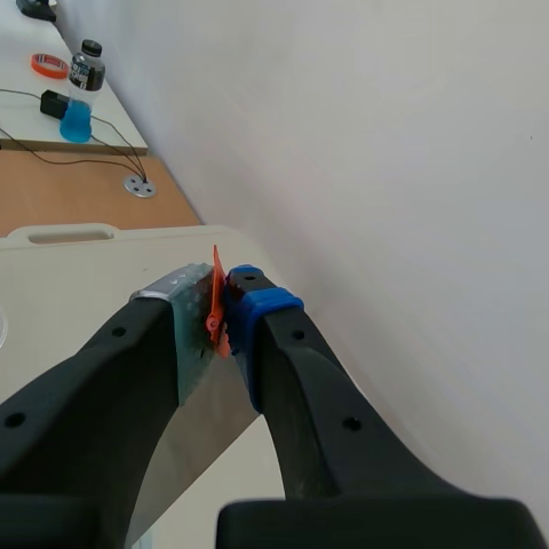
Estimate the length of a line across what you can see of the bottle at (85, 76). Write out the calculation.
True span ≈ 22.2 cm
Edges: (73, 140), (93, 41)
Apparent span = √((93 − 73)² + (140 − 41)²) = 101 px
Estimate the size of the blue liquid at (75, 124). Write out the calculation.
True span ≈ 9.0 cm
Edges: (75, 101), (75, 142)
Apparent span = 142 − 101 = 41 px
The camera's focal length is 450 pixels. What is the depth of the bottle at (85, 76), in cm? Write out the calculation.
Distance from the camera = focal length × true span ÷ apparent span = 450 × 22.2 ÷ 101 = 98.9 cm
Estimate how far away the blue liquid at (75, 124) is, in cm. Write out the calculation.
Distance from the camera = focal length × true span ÷ apparent span = 450 × 9.0 ÷ 41 = 98.8 cm
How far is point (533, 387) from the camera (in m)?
0.55
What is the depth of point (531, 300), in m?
0.54
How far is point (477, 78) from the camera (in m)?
0.56
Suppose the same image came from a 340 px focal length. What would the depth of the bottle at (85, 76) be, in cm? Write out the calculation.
Distance from the camera = focal length × true span ÷ apparent span = 340 × 22.2 ÷ 101 = 74.7 cm
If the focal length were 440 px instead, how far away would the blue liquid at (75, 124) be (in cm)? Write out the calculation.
Distance from the camera = focal length × true span ÷ apparent span = 440 × 9.0 ÷ 41 = 96.6 cm
